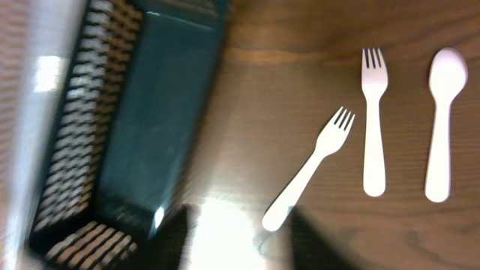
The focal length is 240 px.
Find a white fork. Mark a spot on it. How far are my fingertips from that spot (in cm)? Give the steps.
Where the fingertips would meet: at (237, 223), depth ~ 9.5 cm
White fork: at (334, 134), depth ~ 27.0 cm
Ahead = object depth - fingertip depth = 27.0 - 9.5 = 17.5 cm
Right of the fingertips ~ 10.7 cm
Down from the fingertips ~ -3.4 cm
Straight-line distance = sqrt(ahead**2 + right**2 + down**2) = sqrt(17.5**2 + 10.7**2 + (-3.4)**2) = 20.8 cm
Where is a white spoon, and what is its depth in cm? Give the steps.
Pixel: (448, 72)
Edges: (435, 202), (451, 48)
Size in the image = sqrt((451 - 435)**2 + (202 - 48)**2) = 155 px
Actual size ~ 16.4 cm
Distance from the camera = focal length * actual size / size in the image = 240 * 16.4 / 155 = 25.4 cm
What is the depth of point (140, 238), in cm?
29.5
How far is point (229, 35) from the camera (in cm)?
28.2
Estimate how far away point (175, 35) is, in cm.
28.9
